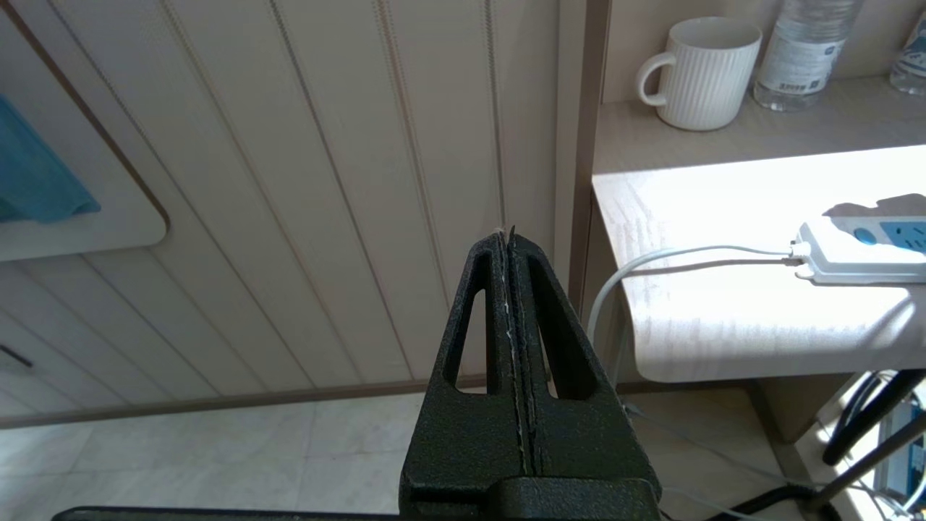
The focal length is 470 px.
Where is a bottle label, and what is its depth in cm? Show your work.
Location: (799, 62)
Opposite edges: (797, 94), (804, 43)
Size in pixels = √((804 - 797)² + (94 - 43)²) = 51 px
Actual size ≈ 5.1 cm
Distance from the camera = focal length · actual size / size in pixels = 470 · 5.1 / 51 = 47.0 cm
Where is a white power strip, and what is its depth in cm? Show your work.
Location: (856, 250)
Opposite edges: (859, 217), (860, 284)
Size in pixels = √((860 - 859)² + (284 - 217)²) = 67 px
Actual size ≈ 5.5 cm
Distance from the camera = focal length · actual size / size in pixels = 470 · 5.5 / 67 = 38.6 cm
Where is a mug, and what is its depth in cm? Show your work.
Location: (721, 35)
Opposite edges: (654, 56), (747, 85)
Size in pixels = √((747 - 654)² + (85 - 56)²) = 97 px
Actual size ≈ 10.1 cm
Distance from the camera = focal length · actual size / size in pixels = 470 · 10.1 / 97 = 48.9 cm
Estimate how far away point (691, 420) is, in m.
1.01
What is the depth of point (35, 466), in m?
1.15
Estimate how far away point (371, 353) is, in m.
1.03
